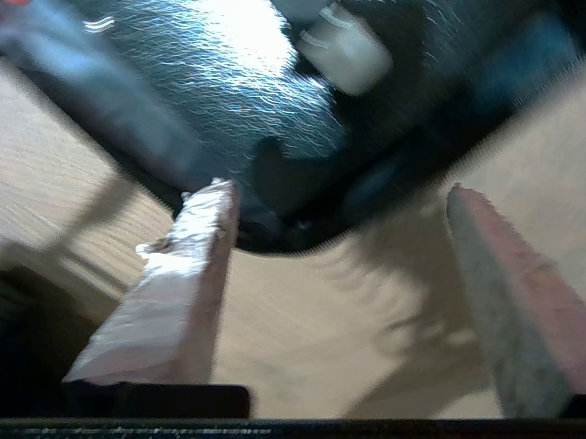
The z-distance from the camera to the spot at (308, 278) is 42 cm.
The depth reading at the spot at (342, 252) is 40 cm.
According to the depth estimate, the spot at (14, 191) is 40 cm from the camera.
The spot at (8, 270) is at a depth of 44 cm.
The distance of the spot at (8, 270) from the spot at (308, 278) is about 33 cm.
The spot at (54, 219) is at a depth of 41 cm.
